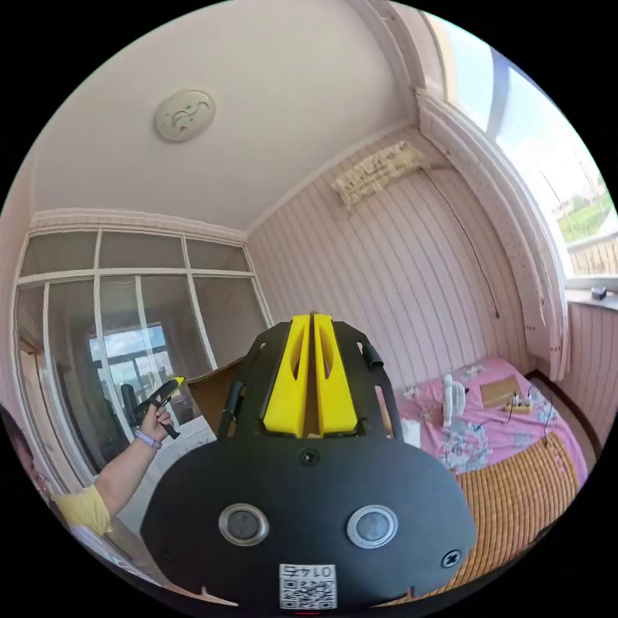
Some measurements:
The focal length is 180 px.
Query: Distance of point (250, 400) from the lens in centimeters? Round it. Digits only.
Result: 7
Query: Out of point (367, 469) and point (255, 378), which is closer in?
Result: point (367, 469)
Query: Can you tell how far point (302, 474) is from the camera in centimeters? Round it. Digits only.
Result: 4
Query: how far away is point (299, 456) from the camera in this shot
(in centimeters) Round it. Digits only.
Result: 4
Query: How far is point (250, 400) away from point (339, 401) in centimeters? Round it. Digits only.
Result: 4
